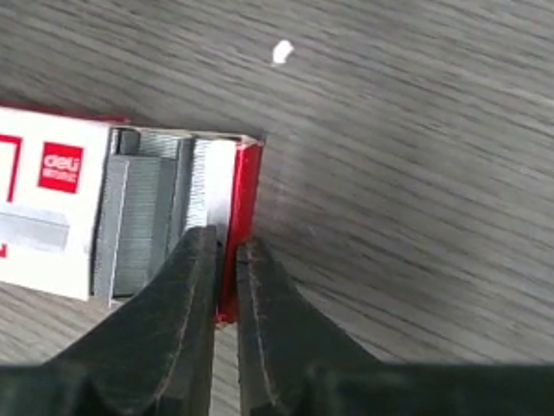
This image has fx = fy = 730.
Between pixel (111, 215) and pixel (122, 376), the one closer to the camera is pixel (122, 376).
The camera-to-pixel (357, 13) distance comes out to 14.3 cm.
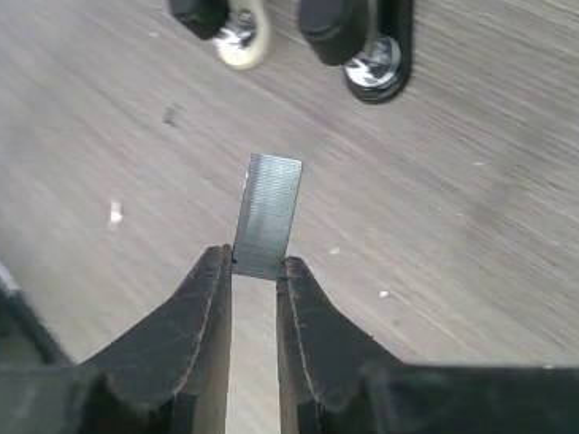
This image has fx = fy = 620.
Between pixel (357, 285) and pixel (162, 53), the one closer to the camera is pixel (357, 285).
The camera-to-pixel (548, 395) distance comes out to 3.4 cm.
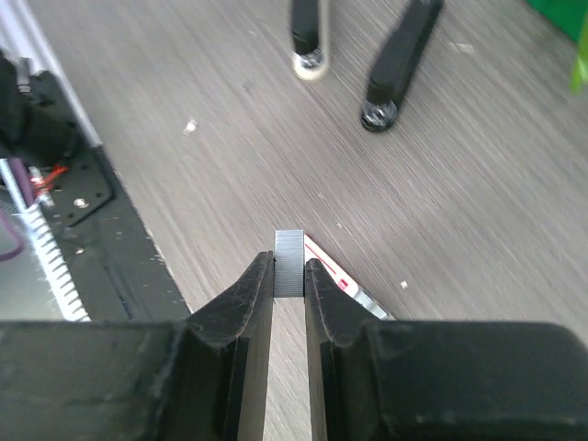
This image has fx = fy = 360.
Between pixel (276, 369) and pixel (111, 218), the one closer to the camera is pixel (276, 369).
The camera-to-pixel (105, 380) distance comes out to 3.1 cm.
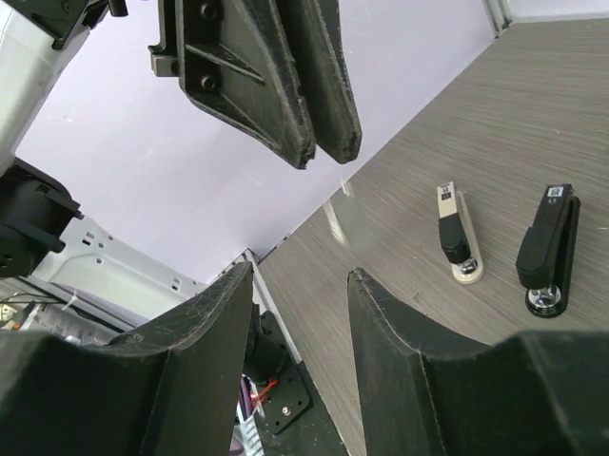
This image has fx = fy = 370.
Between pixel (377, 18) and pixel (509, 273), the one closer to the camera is pixel (509, 273).
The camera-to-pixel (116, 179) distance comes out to 66.4 cm.
